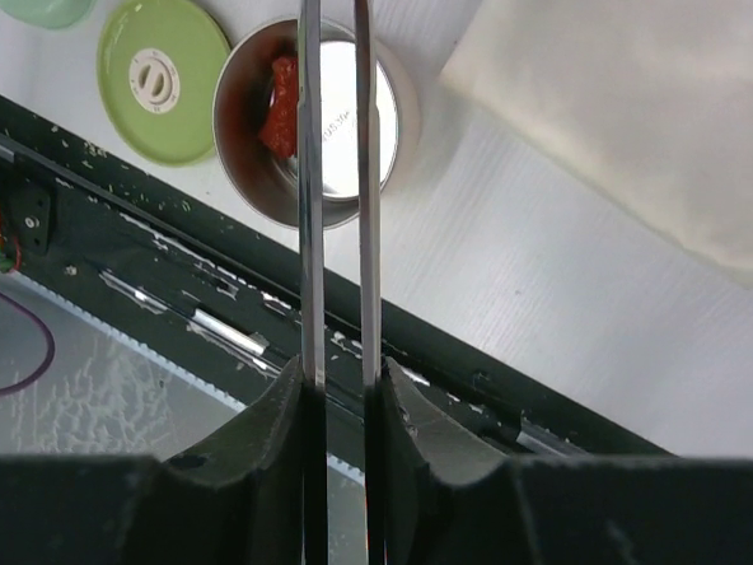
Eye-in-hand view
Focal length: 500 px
Hit the lime-green round lid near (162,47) from its right side, as seen in the image: would it move toward the picture's middle?
=> no
In a sideways sweep starting at the far left edge of the camera view, does the gripper line up with the lime-green round lid after or before its current spot?
=> before
